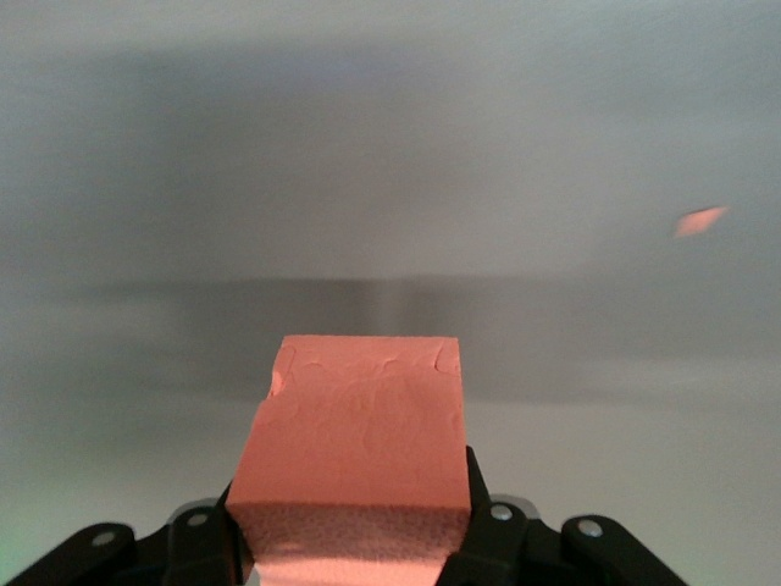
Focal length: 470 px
(1) how far is the hand from the orange block at (x=354, y=440) at the finger tips
Solution: 3.9 cm
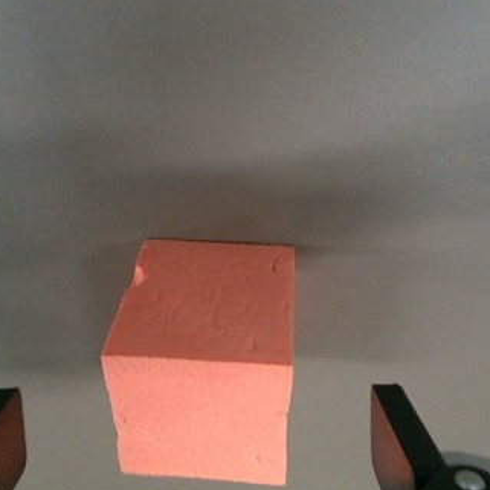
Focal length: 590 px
(2) how far is the hand from the block at (x=200, y=359) at the finger tips
Solution: 2.5 cm
